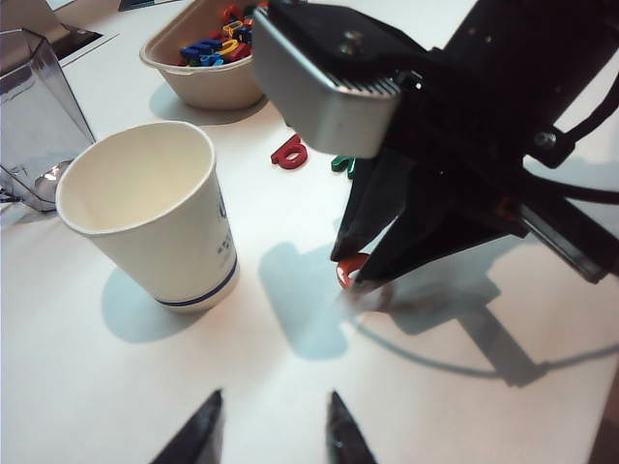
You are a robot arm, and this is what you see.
Is the pen holder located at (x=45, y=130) left or right of the robot hand?
A: left
B: right
A
how much further does the gripper need to advance to be level with the pen holder
A: 4.6 inches
B: 8.2 inches
B
If you want to line up with the paper cup, is it a left or a right move?
A: right
B: left
B
